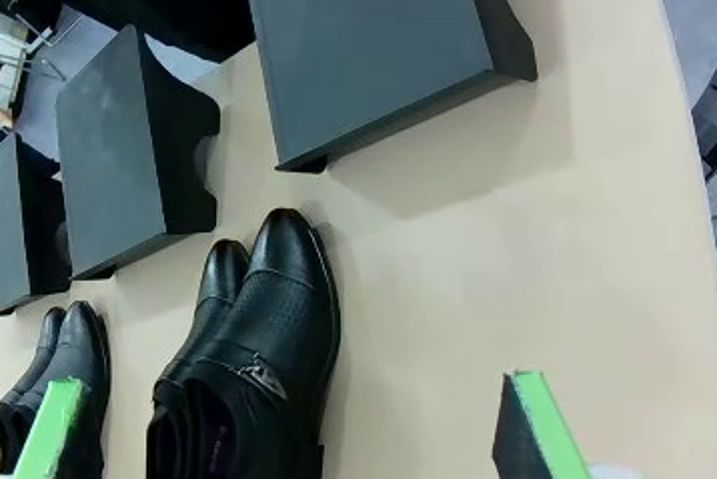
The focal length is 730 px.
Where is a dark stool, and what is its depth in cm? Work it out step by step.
Pixel: (133, 123)
Edge pixels: (129, 28), (152, 250)
Size in the image = √((152 - 129)² + (250 - 28)²) = 223 px
Real size ≈ 24.8 cm
Distance = focal length · real size / size in the image = 730 · 24.8 / 223 = 81.2 cm
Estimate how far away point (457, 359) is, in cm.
48.4
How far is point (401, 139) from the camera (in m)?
0.59
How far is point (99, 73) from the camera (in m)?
0.83
